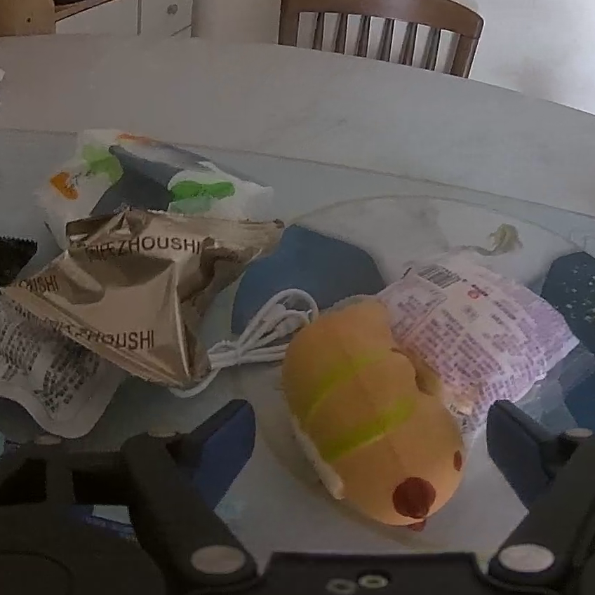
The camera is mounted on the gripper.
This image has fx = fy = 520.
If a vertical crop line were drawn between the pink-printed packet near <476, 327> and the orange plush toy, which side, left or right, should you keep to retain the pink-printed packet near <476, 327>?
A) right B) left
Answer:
A) right
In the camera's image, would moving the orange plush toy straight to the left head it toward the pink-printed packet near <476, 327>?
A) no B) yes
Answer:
A) no
